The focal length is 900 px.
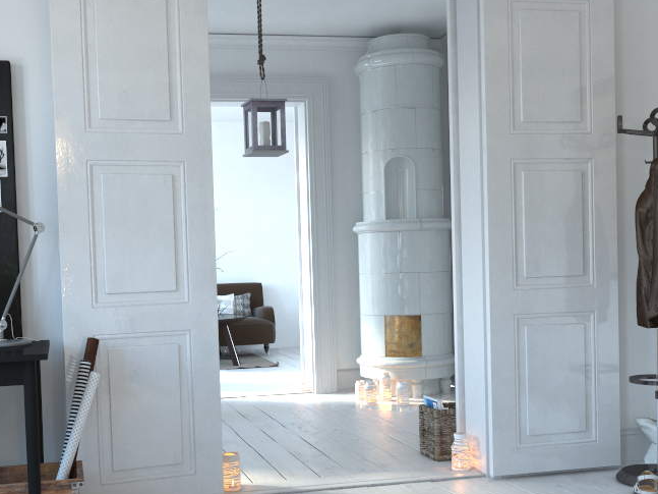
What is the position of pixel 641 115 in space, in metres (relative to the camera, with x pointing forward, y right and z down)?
(4.58, 1.51, -0.63)

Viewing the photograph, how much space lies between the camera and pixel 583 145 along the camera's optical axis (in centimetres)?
438

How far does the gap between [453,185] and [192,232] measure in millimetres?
1433

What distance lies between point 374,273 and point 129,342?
3.40 meters

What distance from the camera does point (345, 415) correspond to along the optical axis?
6.12 meters

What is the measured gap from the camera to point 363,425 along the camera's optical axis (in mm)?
5729

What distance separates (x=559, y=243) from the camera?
434cm

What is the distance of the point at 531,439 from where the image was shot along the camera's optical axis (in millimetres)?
4284

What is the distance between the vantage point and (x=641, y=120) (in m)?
4.58

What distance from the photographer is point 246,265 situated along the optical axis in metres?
11.1

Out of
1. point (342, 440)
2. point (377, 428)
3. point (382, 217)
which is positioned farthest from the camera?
point (382, 217)

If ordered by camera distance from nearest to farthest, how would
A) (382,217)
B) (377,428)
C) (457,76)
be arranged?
(457,76) < (377,428) < (382,217)

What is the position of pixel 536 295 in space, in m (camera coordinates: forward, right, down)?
(4.30, 0.96, 0.23)

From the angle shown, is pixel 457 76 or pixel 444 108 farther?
pixel 444 108

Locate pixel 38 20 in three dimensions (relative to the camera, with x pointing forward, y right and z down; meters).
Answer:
(3.76, -1.22, -0.95)

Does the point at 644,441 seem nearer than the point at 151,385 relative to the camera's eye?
No

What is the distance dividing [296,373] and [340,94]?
9.03 feet

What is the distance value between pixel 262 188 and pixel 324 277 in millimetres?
4194

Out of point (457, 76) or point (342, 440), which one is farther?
point (342, 440)

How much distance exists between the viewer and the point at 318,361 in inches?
282

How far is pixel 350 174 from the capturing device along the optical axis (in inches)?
289

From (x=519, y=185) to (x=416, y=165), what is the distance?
2618mm

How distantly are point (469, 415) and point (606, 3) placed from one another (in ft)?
6.73
